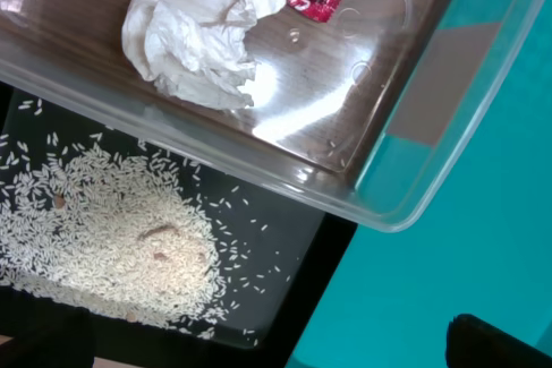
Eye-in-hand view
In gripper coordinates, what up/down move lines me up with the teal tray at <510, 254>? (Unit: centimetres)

13.7 centimetres down

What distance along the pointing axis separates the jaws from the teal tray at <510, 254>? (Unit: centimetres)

about 23.0 centimetres

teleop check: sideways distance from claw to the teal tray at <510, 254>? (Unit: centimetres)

23.5 centimetres to the right

